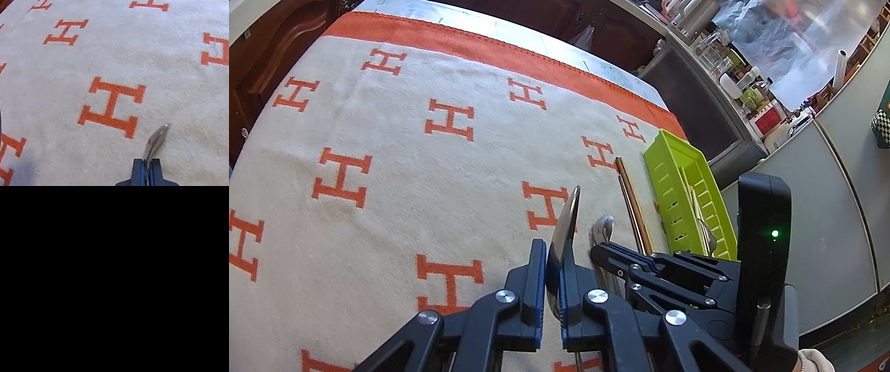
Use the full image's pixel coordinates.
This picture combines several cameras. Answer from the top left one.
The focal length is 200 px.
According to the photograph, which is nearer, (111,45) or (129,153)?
(129,153)

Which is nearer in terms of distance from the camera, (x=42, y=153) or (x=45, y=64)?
(x=42, y=153)

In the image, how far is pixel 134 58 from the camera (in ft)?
0.588

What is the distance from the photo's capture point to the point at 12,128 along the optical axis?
170mm

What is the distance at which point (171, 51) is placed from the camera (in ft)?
0.576

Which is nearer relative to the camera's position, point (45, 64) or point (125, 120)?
point (125, 120)

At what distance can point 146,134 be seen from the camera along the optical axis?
0.453 feet

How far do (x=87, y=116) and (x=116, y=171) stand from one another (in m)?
0.049

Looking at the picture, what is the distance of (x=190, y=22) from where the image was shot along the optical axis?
19.3 cm

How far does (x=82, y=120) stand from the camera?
15.6cm

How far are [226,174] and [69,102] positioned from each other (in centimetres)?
13.3

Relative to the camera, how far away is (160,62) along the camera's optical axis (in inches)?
6.73

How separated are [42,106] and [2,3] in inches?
15.61

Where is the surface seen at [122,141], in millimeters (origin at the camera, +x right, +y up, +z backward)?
(5, -34, -139)

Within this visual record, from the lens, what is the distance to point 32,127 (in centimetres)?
16.5

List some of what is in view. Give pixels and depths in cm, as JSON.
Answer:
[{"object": "small spoon", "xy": [156, 142], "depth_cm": 13.1}, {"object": "blanket-covered bench", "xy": [178, 69], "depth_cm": 16.2}]

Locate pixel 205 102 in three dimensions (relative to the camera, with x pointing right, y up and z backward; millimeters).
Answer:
(68, -6, -141)

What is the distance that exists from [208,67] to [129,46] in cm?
7.6
